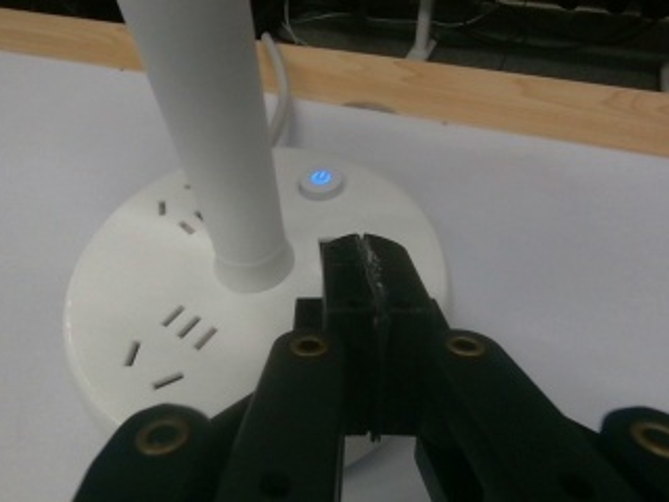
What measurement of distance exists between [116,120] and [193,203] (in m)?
0.127

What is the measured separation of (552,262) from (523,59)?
1.639 m

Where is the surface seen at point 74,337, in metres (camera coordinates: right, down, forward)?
(-0.072, 0.024, 0.123)

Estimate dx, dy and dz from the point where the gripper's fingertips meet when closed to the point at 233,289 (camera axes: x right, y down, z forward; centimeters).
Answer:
(-3.3, 0.5, 1.8)

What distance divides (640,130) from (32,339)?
1.035ft

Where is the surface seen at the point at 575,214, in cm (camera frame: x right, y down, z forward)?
(10.0, -1.5, 19.2)

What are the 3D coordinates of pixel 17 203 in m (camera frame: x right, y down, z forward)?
(-0.146, -0.022, 0.202)

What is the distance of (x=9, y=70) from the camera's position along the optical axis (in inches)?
11.24

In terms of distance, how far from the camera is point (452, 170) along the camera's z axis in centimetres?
21.2

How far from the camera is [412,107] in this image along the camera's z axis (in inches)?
11.10

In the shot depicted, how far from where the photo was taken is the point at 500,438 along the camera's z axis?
0.179ft

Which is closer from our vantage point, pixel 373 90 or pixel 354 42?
pixel 373 90

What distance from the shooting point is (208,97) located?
0.086 meters

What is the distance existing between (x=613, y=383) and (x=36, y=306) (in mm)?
200

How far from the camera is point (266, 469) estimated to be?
0.049m

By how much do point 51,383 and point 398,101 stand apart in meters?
0.238

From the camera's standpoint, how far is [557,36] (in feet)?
5.482

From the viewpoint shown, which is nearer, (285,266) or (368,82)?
(285,266)

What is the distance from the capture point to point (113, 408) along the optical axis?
0.359ft

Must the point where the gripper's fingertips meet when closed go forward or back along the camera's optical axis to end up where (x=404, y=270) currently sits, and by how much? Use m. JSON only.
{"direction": "back", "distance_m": 0.021}

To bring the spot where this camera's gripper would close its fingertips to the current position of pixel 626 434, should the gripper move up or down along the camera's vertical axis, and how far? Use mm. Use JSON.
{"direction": "down", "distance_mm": 16}

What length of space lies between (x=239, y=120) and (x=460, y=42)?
1.785 metres

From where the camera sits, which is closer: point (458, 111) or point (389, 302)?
point (389, 302)

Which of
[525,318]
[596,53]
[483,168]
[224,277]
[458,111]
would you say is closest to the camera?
[224,277]

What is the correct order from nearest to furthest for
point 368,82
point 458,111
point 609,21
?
point 458,111 → point 368,82 → point 609,21

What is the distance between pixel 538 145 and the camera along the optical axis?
0.732 feet

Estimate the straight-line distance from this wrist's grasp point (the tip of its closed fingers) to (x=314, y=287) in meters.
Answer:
0.022
